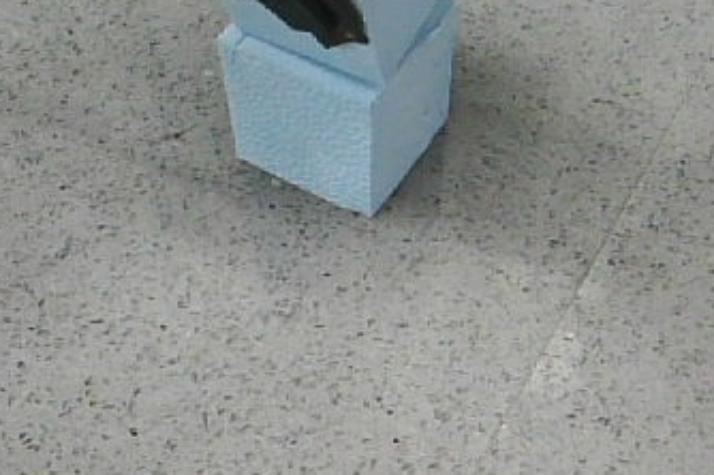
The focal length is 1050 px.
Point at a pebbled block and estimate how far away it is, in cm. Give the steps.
Location: (345, 138)
Edge pixels: (234, 128), (446, 103)
Size in pixels = √((446 - 234)² + (128 - 103)²) = 213 px
Actual size ≈ 7.9 cm
Distance = focal length × actual size / size in pixels = 1050 × 7.9 / 213 = 38.9 cm
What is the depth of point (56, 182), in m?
0.391
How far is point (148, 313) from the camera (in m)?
0.361
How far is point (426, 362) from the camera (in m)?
0.356
